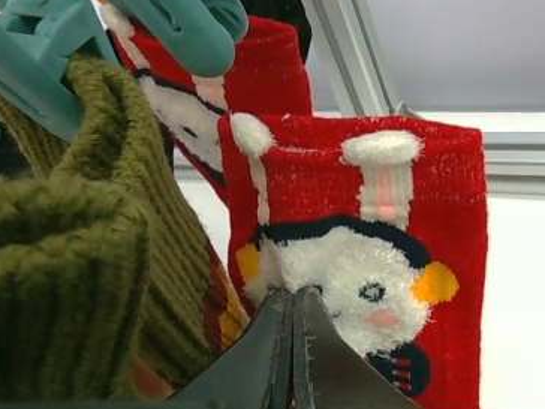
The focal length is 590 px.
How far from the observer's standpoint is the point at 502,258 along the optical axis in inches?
18.29

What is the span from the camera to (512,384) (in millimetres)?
392

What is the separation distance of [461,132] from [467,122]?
48.3 centimetres

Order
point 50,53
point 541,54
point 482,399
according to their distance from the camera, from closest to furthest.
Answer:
point 50,53 → point 482,399 → point 541,54

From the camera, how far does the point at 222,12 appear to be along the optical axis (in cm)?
14.3

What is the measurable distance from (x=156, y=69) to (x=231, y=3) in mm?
76

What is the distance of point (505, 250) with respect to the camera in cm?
46.8

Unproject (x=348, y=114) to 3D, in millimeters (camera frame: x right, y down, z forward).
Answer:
(68, -80, 524)

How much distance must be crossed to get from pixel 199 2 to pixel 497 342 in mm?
367

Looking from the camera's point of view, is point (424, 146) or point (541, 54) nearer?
point (424, 146)

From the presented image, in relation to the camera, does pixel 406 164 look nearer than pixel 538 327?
Yes

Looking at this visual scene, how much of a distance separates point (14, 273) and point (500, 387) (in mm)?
386

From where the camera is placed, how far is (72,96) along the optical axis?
0.109m

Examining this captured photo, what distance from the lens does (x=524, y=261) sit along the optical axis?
0.454m

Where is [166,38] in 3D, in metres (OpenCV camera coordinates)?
(-0.024, -0.037, 0.134)

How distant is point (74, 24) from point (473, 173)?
0.089 meters

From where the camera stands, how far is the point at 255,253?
14.5cm

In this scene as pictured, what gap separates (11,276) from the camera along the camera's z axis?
0.080 m

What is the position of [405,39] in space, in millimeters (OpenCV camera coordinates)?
(147, -183, 652)

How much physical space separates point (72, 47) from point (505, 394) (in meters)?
0.376

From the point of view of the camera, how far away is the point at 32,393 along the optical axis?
0.292 ft

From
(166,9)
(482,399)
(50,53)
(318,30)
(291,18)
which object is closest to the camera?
(50,53)

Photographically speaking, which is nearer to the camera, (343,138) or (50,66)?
(50,66)
